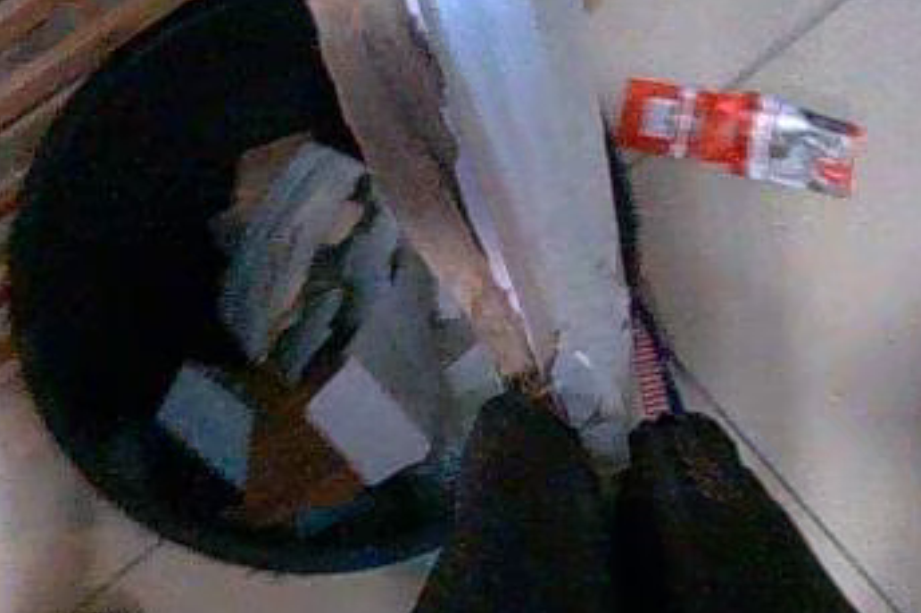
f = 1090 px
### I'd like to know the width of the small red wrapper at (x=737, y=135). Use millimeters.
Approximately 59 millimeters.

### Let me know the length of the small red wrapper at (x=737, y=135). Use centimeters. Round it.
Approximately 17 centimeters.

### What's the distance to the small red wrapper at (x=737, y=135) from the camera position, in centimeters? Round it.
Approximately 76 centimeters.

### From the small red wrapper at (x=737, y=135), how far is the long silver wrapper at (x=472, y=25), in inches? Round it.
Approximately 27 inches.

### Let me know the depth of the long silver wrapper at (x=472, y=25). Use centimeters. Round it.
Approximately 9 centimeters.

